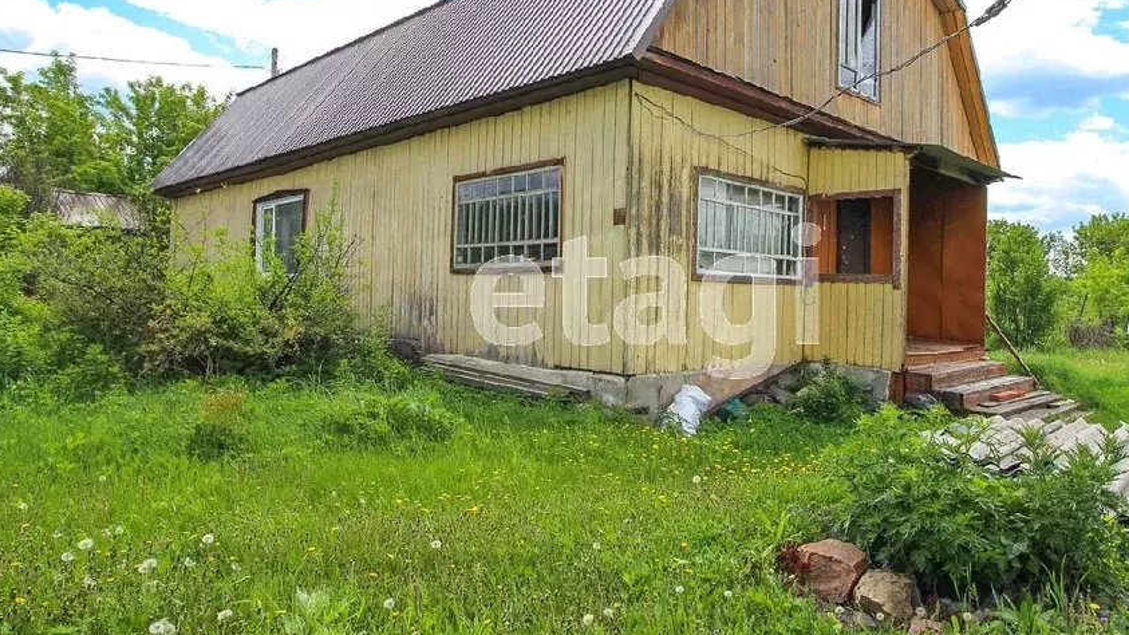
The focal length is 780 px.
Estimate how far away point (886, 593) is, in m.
3.383
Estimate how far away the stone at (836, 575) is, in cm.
352.9
